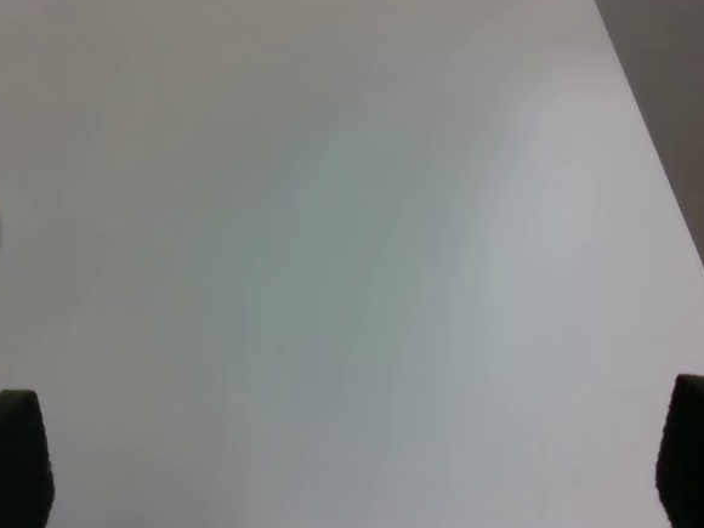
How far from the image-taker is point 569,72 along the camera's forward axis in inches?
21.87

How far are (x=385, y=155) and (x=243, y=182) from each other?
0.096 meters

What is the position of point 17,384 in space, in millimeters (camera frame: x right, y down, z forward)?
(-167, 60, 364)

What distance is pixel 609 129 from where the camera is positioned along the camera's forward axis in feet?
1.704

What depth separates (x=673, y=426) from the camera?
120 mm

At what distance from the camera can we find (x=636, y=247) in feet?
1.491

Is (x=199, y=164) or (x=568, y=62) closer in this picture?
(x=199, y=164)

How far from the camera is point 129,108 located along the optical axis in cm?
49.2

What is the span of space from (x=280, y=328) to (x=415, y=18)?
12.04 inches

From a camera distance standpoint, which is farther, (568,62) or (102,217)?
(568,62)

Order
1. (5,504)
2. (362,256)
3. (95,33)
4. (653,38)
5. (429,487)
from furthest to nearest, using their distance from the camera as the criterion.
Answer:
(653,38) > (95,33) > (362,256) > (429,487) > (5,504)

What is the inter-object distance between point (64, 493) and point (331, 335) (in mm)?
151

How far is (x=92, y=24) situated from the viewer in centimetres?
54.3

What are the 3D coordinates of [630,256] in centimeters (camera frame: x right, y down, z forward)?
(16.8, -0.4, 44.9)

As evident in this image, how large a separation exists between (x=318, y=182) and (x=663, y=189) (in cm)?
22.5

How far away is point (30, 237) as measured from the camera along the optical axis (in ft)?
1.377

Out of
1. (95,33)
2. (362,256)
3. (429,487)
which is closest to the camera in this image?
(429,487)

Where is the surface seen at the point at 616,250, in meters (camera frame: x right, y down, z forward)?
(0.160, -0.008, 0.451)

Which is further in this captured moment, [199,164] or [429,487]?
[199,164]

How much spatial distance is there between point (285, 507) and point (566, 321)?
0.188 metres

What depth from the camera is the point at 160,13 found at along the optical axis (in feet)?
1.833

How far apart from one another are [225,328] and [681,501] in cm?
30.1

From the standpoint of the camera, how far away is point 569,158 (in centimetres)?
49.8
